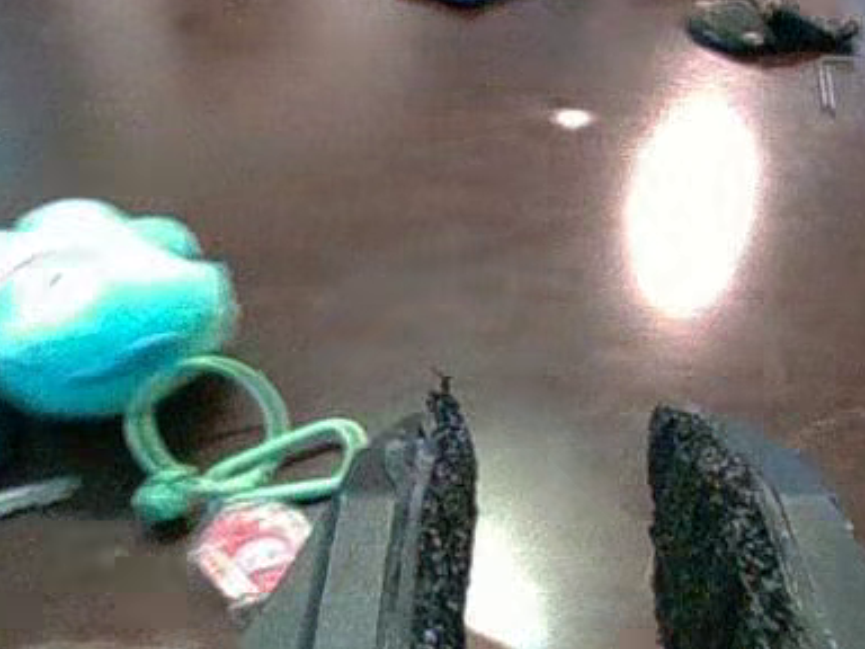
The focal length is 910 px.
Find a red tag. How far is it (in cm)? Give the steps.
Location: (257, 548)
Opposite edges: (210, 583), (292, 509)
Apparent size = sqrt((292 - 210)^2 + (583 - 509)^2) = 110 px
Actual size: about 2.5 cm
Distance = focal length * actual size / apparent size = 910 * 2.5 / 110 = 20.7 cm
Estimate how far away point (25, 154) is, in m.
0.389
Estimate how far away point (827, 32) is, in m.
0.474
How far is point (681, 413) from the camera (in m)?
0.102
